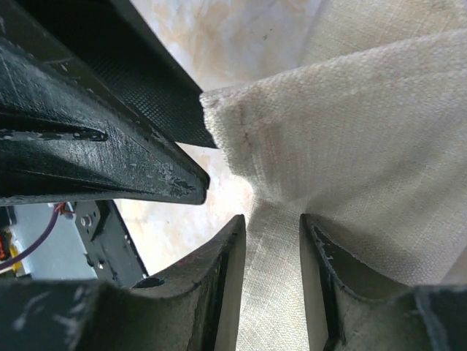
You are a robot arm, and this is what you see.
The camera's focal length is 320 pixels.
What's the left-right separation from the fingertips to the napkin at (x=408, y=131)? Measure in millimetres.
right by 46

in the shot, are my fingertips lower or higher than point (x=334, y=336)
higher

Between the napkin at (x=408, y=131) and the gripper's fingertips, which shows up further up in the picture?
the napkin at (x=408, y=131)

